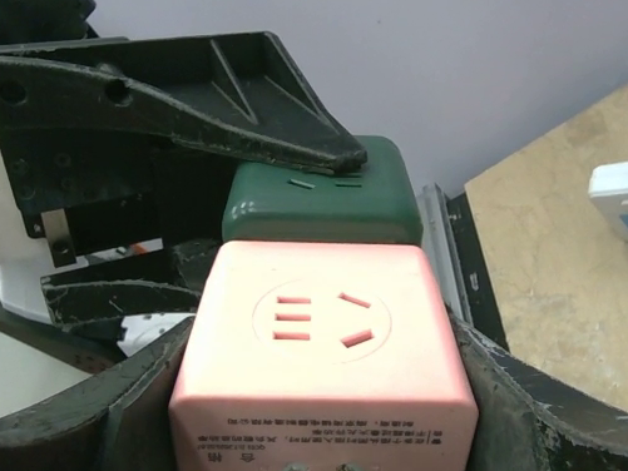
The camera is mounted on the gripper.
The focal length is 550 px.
Question: From the camera's viewpoint, is the point at (418, 411) closer in than the point at (435, 56)?
Answer: yes

Question: Which object has the greater depth, the point at (626, 192) or the point at (128, 206)?
Answer: Looks like the point at (626, 192).

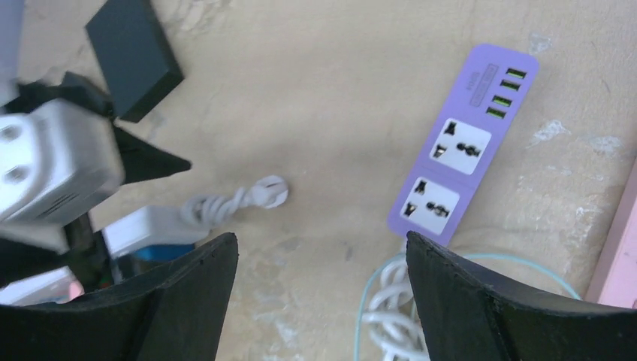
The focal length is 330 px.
Question: From the camera's viewpoint, is the point at (330, 100) closer in than the point at (511, 24)?
Answer: no

Question: Which object has the greater depth, the point at (587, 138) or the point at (291, 315)?
Answer: Looks like the point at (291, 315).

